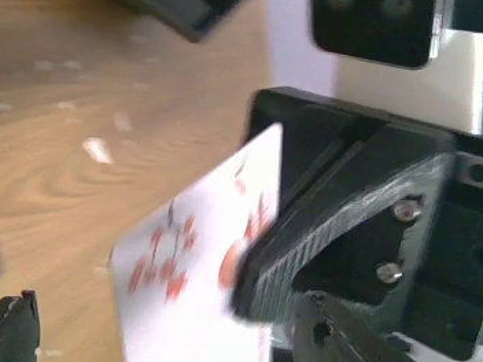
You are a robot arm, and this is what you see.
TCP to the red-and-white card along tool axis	15 mm
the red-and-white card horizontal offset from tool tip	right: 7 mm
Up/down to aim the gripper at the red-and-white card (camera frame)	down
